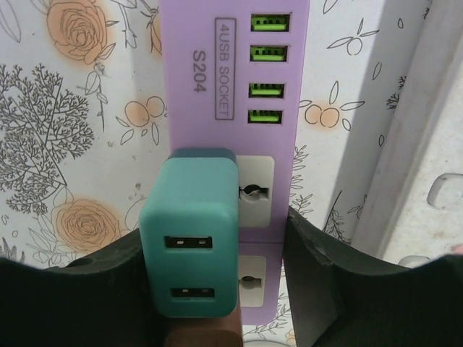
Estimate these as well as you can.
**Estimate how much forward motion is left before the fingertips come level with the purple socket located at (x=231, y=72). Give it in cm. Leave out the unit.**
0.7

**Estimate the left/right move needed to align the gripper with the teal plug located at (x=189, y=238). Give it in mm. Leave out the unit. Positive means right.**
-11

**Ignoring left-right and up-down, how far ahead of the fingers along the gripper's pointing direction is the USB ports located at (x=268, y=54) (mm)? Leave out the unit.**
11

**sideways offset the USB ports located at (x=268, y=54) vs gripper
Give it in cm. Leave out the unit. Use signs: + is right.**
1.2

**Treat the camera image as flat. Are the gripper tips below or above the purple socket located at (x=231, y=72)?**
below

